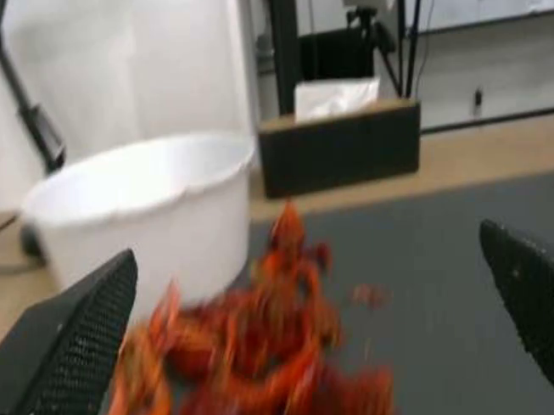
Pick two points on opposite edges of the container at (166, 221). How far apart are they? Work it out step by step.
Physical size ≈ 18.5 cm
Opposite edges: (47, 257), (248, 197)
Size in pixels = √((248 - 47)² + (257 - 197)²) = 210 px
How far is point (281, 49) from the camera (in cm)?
82.3
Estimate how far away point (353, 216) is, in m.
0.51
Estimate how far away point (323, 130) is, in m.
0.57
